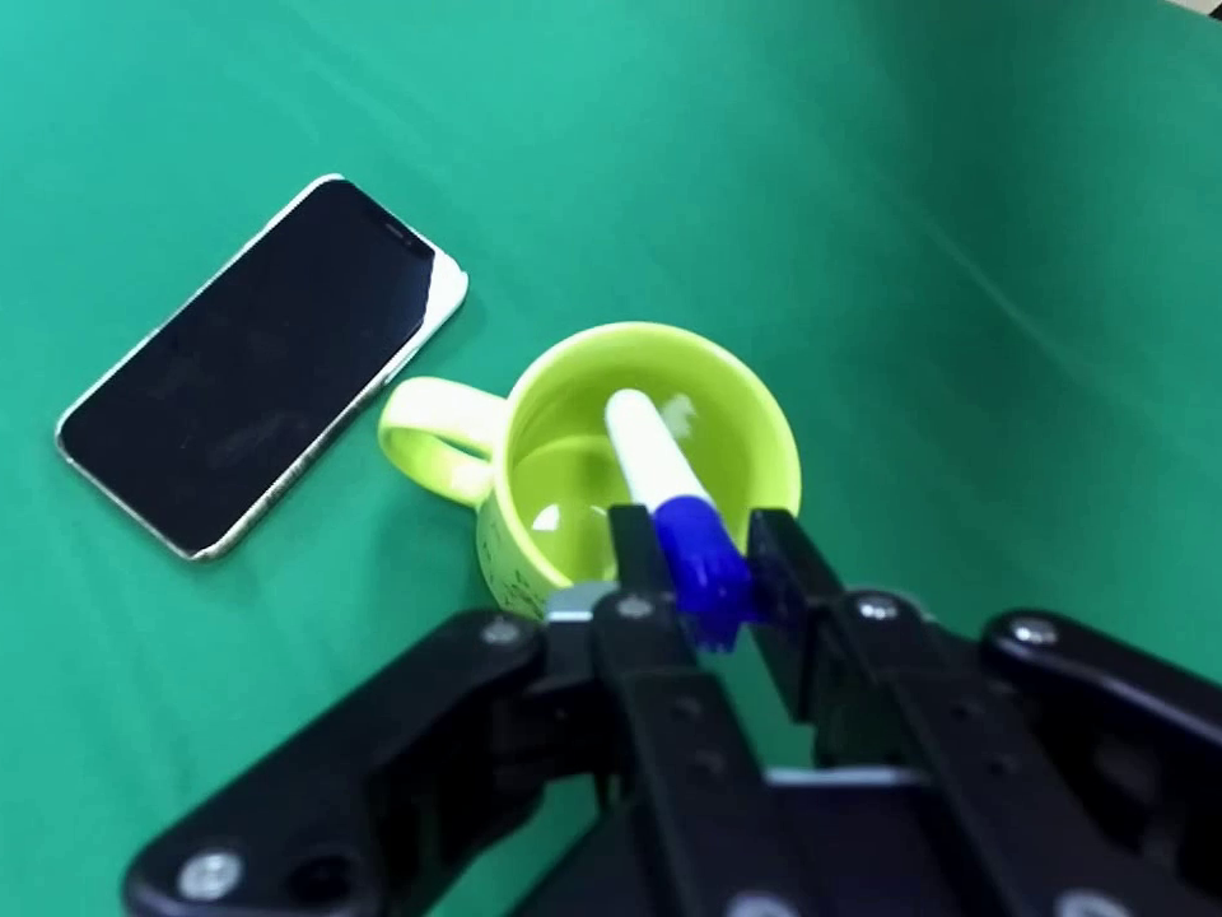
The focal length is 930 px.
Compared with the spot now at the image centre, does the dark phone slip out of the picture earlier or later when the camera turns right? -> Earlier.
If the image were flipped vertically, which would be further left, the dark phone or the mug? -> The dark phone.
